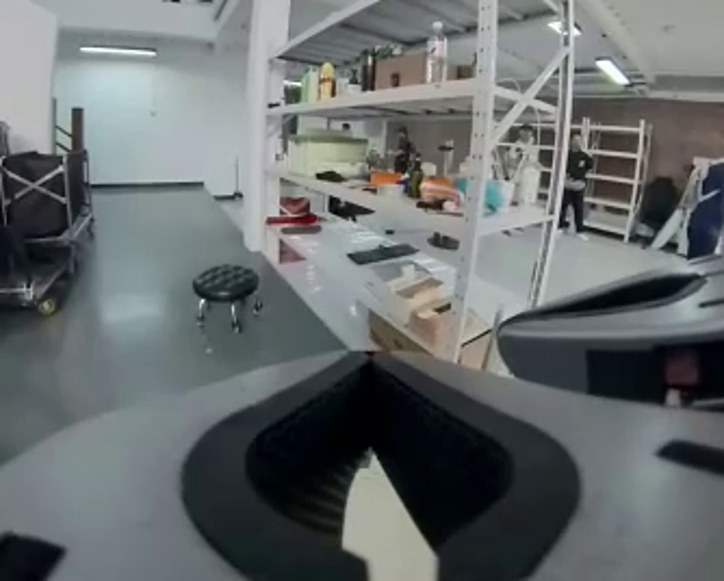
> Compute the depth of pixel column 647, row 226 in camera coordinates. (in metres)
4.23m
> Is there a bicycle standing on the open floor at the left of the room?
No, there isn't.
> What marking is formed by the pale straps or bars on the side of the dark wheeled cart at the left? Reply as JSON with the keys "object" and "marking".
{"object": "dark wheeled cart", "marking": "X-shaped cross"}
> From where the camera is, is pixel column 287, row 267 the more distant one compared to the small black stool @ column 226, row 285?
Yes
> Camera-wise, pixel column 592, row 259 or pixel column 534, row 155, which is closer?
Pixel column 534, row 155
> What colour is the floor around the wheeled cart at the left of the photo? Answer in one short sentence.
The floor there is a grey-green colour.
